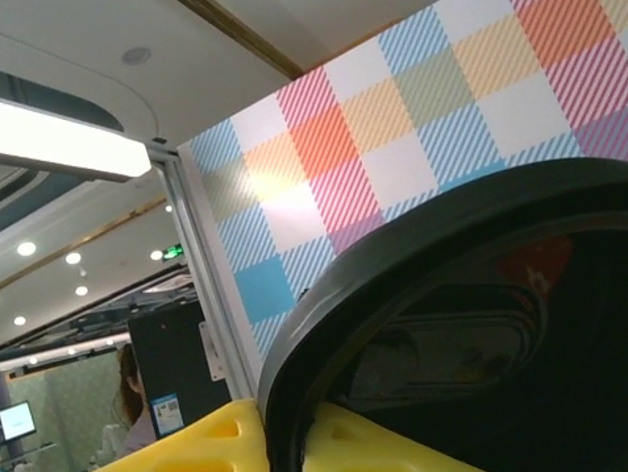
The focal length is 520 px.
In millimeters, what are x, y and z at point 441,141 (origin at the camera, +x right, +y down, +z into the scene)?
(176, -131, 730)

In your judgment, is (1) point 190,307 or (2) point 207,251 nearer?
(2) point 207,251

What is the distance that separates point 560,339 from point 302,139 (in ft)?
2.346

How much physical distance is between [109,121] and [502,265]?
3263mm

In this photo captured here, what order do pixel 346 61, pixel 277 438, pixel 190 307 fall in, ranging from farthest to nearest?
pixel 190 307 > pixel 346 61 > pixel 277 438

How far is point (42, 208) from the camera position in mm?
3911

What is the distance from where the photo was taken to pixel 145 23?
2199 millimetres

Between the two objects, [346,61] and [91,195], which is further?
[91,195]

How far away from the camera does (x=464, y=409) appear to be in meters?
0.118

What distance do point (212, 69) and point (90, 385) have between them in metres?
2.407

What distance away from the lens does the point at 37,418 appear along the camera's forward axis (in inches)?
137.75

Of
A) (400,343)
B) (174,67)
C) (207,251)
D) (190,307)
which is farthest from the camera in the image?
(174,67)

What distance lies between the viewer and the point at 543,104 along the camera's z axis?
2.248ft

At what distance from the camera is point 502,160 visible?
70.3 centimetres

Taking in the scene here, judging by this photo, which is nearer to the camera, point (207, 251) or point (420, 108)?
point (420, 108)

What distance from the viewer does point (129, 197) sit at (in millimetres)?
4369

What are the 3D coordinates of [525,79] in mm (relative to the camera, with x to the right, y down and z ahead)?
(276, -204, 693)

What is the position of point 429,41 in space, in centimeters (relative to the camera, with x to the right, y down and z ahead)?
(16.2, -27.3, 73.6)

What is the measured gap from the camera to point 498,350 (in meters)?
0.113

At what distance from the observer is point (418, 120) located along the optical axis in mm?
742

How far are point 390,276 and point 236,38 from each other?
107.47 inches

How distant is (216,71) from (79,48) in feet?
2.669

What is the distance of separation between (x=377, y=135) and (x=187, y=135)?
9.738ft
